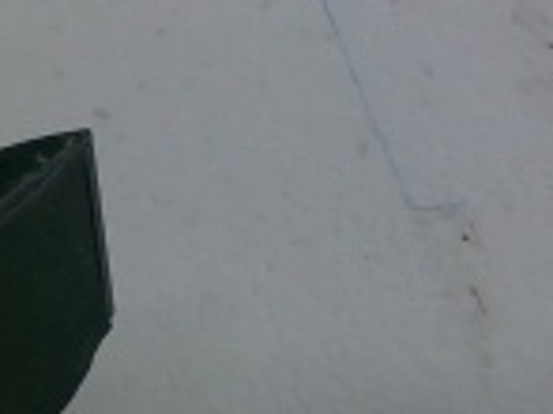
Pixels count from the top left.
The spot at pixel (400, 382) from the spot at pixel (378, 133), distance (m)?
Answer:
0.064
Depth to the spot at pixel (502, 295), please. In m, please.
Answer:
0.171
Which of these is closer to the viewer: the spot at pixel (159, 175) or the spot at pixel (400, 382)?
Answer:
spot at pixel (400, 382)
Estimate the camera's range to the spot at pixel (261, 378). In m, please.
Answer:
0.157
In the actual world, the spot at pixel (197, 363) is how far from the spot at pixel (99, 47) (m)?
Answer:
0.089
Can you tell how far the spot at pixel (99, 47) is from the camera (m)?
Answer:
0.208
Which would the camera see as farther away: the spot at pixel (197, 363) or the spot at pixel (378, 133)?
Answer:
spot at pixel (378, 133)
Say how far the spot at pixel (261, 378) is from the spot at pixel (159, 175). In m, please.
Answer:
0.053
